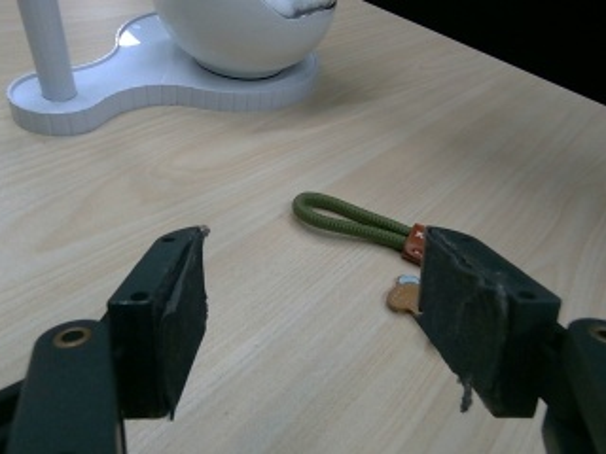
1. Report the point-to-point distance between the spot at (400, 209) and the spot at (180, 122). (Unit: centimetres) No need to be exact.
16
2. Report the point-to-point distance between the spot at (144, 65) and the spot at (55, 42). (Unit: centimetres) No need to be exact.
7
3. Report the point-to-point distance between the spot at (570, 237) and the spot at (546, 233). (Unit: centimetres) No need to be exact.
2
